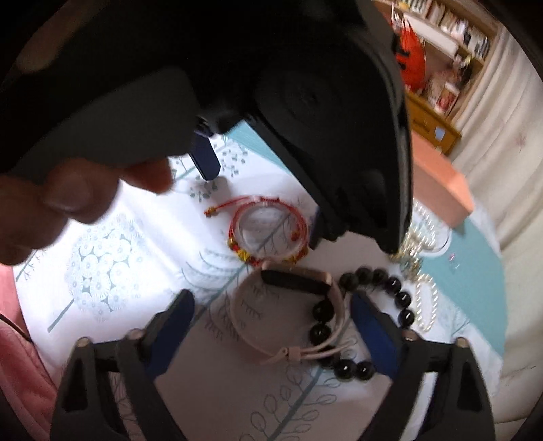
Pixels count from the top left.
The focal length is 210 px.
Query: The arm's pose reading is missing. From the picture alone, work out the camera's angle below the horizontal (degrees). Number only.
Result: 54
